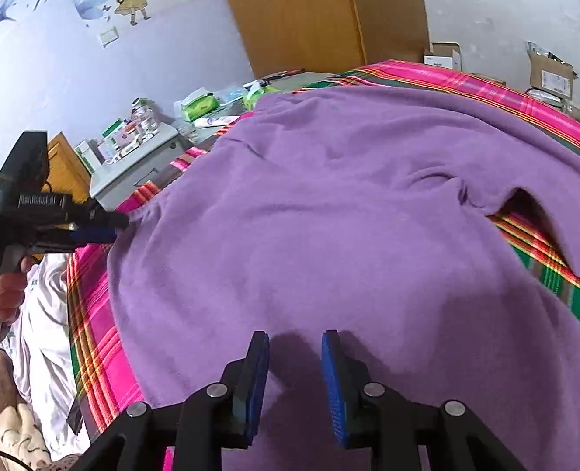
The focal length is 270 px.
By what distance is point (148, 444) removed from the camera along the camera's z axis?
0.050 metres

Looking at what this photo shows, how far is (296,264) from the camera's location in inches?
6.42

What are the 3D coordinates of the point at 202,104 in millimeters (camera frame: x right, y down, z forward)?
(-333, -511, 908)

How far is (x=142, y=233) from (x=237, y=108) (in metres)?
0.758

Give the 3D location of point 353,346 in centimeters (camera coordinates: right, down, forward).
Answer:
(3.1, 5.3, 11.9)

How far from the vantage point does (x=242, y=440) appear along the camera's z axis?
0.058 m

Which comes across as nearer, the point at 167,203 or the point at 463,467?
the point at 463,467

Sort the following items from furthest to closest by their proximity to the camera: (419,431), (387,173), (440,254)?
(387,173)
(440,254)
(419,431)

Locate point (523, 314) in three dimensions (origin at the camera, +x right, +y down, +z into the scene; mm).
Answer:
(121, 36, 94)

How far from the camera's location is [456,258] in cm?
12.9

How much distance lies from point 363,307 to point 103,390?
193 millimetres

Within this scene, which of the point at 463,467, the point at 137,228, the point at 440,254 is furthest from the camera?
the point at 137,228

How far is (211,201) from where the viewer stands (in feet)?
0.751

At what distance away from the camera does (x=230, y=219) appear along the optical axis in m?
0.207

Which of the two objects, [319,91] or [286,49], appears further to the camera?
[286,49]

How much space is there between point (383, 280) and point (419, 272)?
0.068ft

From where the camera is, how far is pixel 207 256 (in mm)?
187

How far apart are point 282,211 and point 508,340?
0.555ft

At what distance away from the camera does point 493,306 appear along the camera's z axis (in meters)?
0.105

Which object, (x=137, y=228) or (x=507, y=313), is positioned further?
(x=137, y=228)

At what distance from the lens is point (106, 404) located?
0.129 meters

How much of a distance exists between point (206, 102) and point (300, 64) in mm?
482

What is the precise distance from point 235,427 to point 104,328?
186 millimetres
